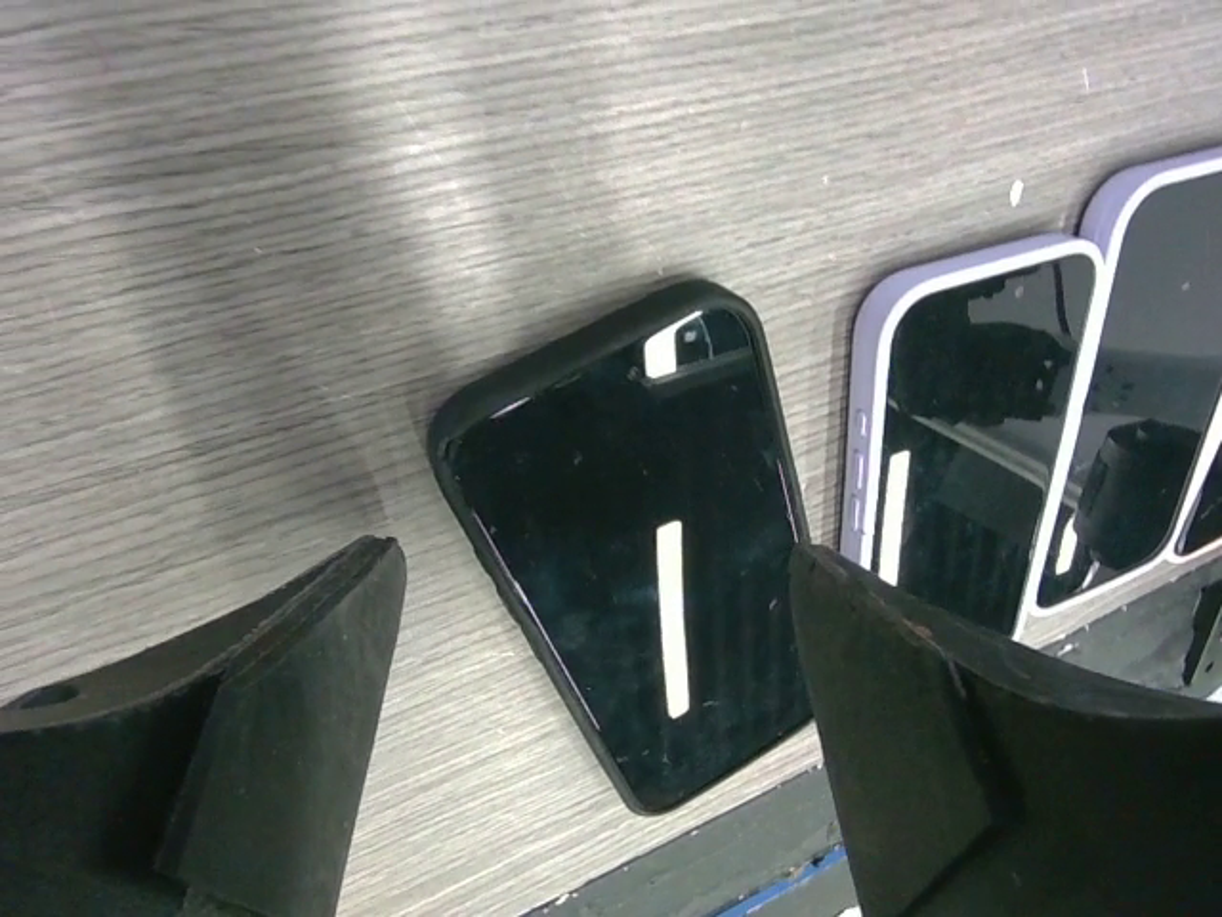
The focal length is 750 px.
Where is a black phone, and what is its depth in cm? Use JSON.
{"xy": [640, 575], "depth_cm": 17.8}
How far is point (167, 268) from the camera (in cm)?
11.9
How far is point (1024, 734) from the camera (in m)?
0.067
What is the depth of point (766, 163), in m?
0.155
